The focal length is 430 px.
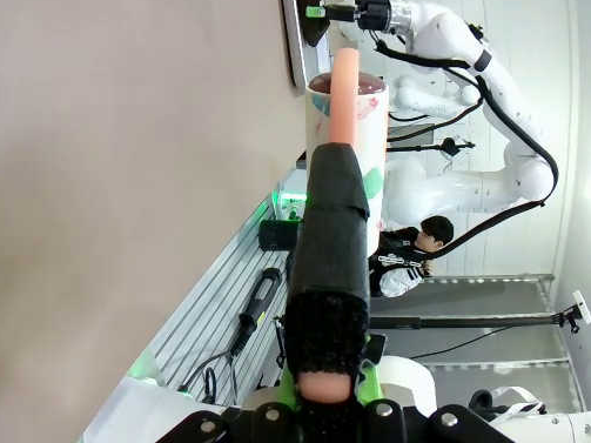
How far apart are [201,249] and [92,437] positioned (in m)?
0.267

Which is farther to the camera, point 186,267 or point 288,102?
point 288,102

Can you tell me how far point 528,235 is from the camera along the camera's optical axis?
4123 millimetres

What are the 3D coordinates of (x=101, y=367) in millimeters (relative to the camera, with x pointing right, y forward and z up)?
(-151, 296, -113)

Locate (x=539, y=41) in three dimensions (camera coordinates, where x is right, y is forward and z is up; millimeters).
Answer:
(2279, 3279, 1681)

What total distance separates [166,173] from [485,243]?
4.493 metres

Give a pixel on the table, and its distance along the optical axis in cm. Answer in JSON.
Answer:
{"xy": [98, 170], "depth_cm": 30.2}

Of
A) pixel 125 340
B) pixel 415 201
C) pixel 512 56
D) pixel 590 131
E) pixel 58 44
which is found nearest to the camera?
pixel 58 44

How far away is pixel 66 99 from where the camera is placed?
0.870 feet

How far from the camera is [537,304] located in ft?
13.170

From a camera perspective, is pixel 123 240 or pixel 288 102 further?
pixel 288 102

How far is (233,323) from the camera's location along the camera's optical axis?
856mm

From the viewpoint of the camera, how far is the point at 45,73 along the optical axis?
24.3cm

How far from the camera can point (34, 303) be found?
0.238 m

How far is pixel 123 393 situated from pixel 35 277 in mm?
306

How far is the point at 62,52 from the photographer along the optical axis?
0.256 meters

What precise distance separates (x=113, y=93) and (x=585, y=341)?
4.062 metres

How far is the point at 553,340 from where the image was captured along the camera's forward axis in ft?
11.377
